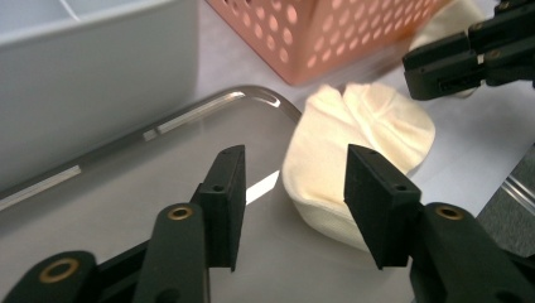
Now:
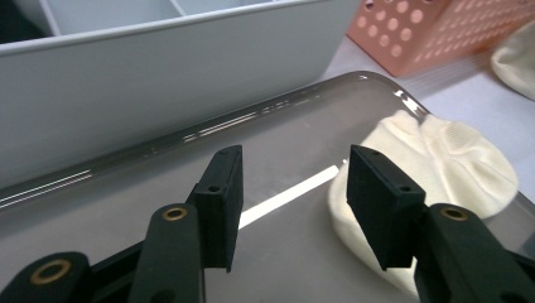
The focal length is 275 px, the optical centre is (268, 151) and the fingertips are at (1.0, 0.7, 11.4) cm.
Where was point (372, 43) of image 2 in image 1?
[262, 45]
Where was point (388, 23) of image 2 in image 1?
[269, 22]
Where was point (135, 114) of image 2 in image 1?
out of view
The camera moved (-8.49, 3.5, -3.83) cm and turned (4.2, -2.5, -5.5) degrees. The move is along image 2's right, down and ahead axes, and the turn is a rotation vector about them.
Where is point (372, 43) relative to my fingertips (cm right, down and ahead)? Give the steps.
Same point in image 1: (262, 45)
Lens distortion: small
Corrected for the turn = (262, 45) rotated by (-4.2, 2.5, 5.5) degrees = (283, 68)
Disparity in x = 283 − 372 = -89 px
Pixels from centre = 283 − 268 = 15 px
Depth = (focal length × move right − pixels from centre × move ahead) ÷ disparity = (275 × (-8.49) − 15 × (-3.83)) ÷ (-89) = (-2334.75 − (-57.45)) ÷ (-89) = -2277.3 ÷ (-89) = 25.6 cm
Right of the camera ≈ 9.8 cm
Down from the camera ≈ -10.1 cm
Offset = (right, down, depth) − fingertips = (9.8, -10.1, 25.6) − (1.0, 0.7, 11.4) = (8.8, -10.8, 14.2) cm
Between the fingers? no
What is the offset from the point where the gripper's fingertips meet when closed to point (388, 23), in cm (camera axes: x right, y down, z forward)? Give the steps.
Same point in image 1: (269, 22)
Lens distortion: small
Corrected for the turn = (269, 22) rotated by (-4.2, 2.5, 5.5) degrees = (292, 47)
Disparity in x = 292 − 388 = -96 px
Pixels from centre = 292 − 268 = 24 px
Depth = (focal length × move right − pixels from centre × move ahead) ÷ disparity = (275 × (-8.49) − 24 × (-3.83)) ÷ (-96) = (-2334.75 − (-91.92)) ÷ (-96) = -2242.83 ÷ (-96) = 23.4 cm
Right of the camera ≈ 10.3 cm
Down from the camera ≈ -11.0 cm
Offset = (right, down, depth) − fingertips = (10.3, -11.0, 23.4) − (1.0, 0.7, 11.4) = (9.3, -11.7, 12.0) cm
Between the fingers? no
